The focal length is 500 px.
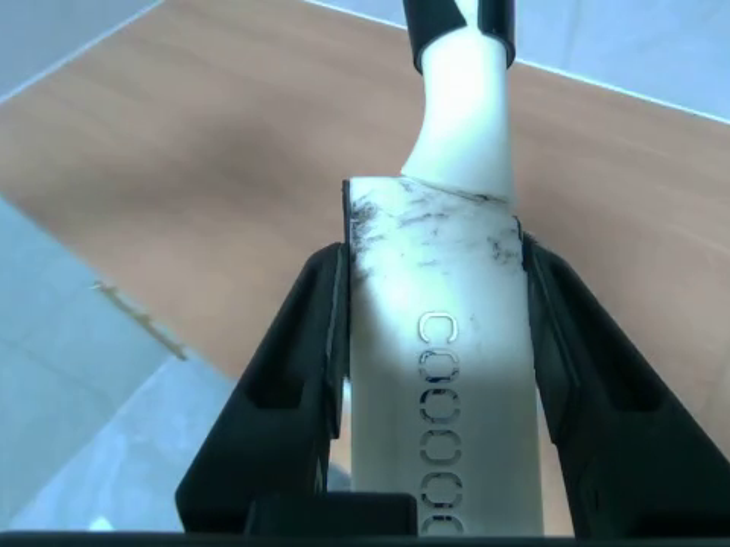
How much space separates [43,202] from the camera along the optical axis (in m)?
0.769

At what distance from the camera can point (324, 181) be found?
2.250 feet

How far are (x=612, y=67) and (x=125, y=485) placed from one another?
59.25 inches

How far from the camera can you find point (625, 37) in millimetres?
592

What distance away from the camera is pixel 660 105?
0.635m

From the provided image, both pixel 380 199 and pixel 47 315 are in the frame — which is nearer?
pixel 380 199

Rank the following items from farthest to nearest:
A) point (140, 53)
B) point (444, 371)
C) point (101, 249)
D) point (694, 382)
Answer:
point (140, 53)
point (101, 249)
point (694, 382)
point (444, 371)

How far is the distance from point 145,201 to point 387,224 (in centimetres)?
66.6

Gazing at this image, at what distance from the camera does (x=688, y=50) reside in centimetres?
55.5

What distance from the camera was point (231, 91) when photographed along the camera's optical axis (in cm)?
86.9

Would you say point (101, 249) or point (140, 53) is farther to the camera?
point (140, 53)

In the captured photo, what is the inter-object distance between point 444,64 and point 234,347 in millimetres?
446

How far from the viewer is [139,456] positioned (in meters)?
1.430

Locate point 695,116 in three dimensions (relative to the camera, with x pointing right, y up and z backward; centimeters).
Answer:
(42.5, 20.3, -61.1)

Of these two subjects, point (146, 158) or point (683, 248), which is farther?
point (146, 158)

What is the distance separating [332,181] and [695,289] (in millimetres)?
448

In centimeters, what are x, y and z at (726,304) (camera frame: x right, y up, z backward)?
(36.5, -3.2, -47.8)

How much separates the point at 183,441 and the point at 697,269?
1338mm

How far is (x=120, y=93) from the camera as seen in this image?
93.0 centimetres

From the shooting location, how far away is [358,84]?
32.37 inches

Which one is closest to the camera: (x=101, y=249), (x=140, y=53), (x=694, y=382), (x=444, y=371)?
(x=444, y=371)

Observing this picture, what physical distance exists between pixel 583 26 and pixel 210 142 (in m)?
0.556

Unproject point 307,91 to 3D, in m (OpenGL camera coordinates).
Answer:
(-0.093, 0.301, -0.832)
